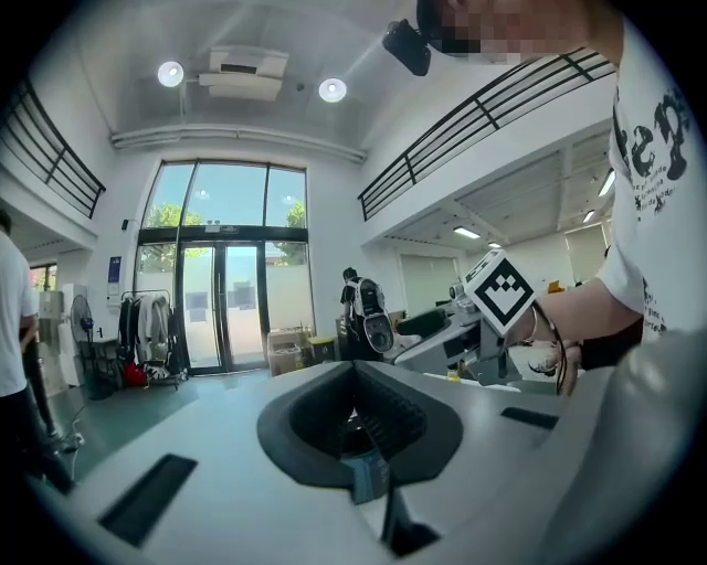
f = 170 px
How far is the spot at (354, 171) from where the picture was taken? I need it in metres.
5.069m or so.
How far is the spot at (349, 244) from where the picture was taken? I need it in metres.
4.686m or so.
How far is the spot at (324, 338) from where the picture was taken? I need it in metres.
3.773m or so.
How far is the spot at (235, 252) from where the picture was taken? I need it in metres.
3.539m or so.
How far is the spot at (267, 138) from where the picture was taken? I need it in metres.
3.440m or so.
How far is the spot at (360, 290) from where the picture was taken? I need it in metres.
2.492m or so.
